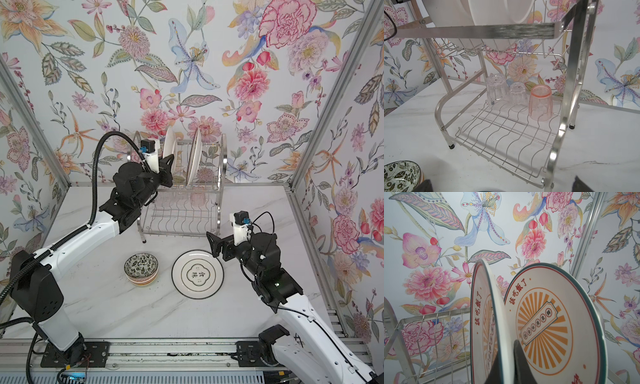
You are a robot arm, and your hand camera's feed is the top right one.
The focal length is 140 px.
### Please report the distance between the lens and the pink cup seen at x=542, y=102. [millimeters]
about 382 millimeters

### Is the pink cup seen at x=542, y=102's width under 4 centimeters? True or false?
false

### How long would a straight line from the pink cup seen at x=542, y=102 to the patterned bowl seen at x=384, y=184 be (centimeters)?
about 41.8 centimeters

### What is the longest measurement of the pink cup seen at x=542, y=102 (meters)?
about 0.100 meters

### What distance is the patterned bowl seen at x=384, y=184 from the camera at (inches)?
about 12.7 inches

